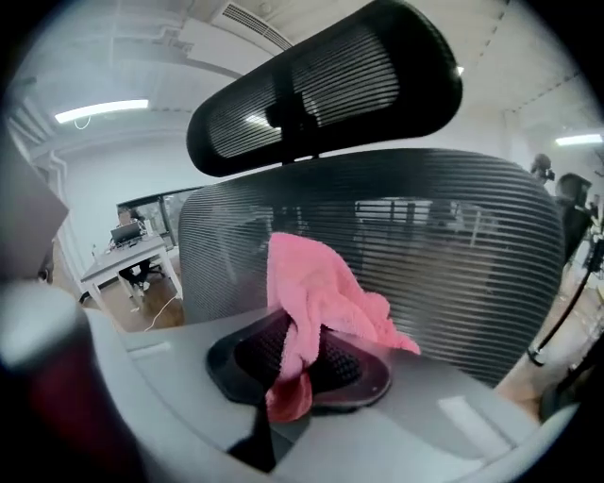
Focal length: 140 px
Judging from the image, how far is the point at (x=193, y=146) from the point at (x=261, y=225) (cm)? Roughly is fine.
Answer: roughly 20cm
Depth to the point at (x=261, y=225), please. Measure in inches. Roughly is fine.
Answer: The depth is 6in.
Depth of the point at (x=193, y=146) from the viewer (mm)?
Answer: I'd say 183mm.
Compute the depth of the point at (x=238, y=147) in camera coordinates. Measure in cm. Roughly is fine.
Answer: 19cm, roughly.
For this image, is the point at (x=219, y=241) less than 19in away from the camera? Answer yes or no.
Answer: Yes.
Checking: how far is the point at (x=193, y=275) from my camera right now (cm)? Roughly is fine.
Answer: It's roughly 23cm from the lens.
